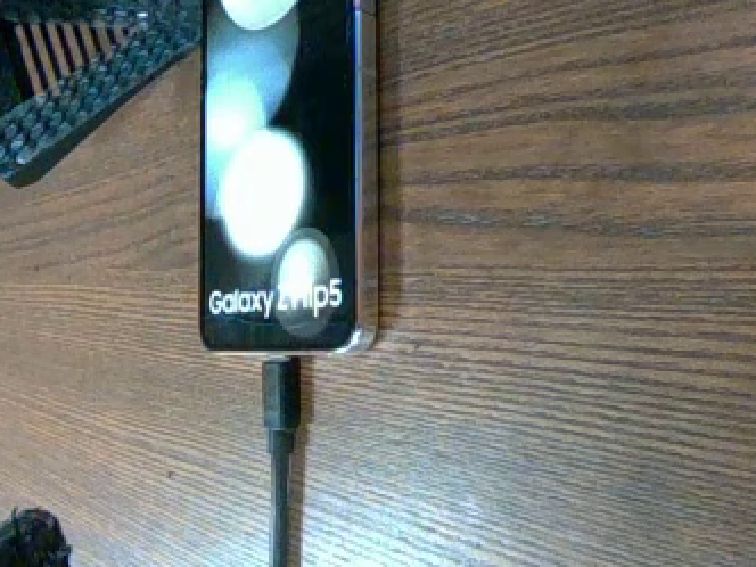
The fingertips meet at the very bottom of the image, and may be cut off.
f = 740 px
Input: How far ahead, along the approach direction, is the phone at pixel [290, 69] from the gripper fingers? Reply in plain English.
Output: 12.8cm forward.
Input: How much left-right adjustment before the fingers are lined up with the phone at pixel [290, 69]? Reply in plain English.
Output: 3.7cm left, more or less.
Input: According to the camera on the gripper, do we move up or down to point at the phone at pixel [290, 69]? Reply in plain English.
Output: That's a move up.
